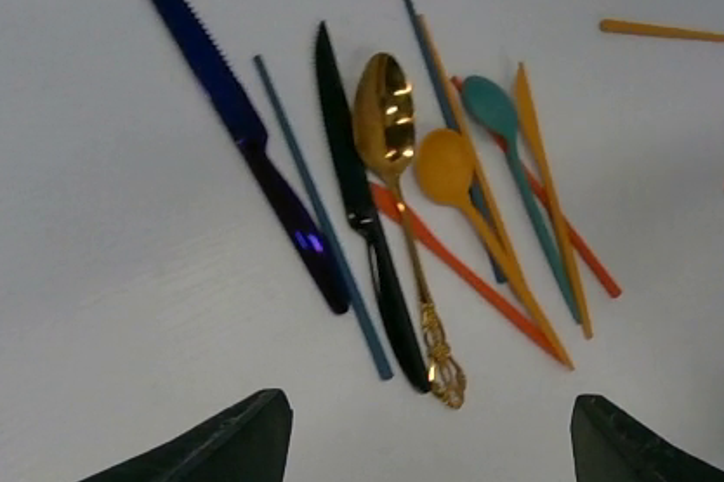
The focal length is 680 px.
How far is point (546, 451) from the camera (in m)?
0.435
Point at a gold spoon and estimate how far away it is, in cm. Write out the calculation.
Location: (382, 103)
Endpoints: (372, 58), (436, 396)
Apparent size = √((436 − 372)² + (396 − 58)²) = 344 px
True size ≈ 18.9 cm
Depth = focal length × true size / apparent size = 680 × 18.9 / 344 = 37.4 cm
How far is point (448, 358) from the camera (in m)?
0.399
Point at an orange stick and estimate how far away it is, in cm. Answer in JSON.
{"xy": [386, 205], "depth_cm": 38.7}
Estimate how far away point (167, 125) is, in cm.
32.8
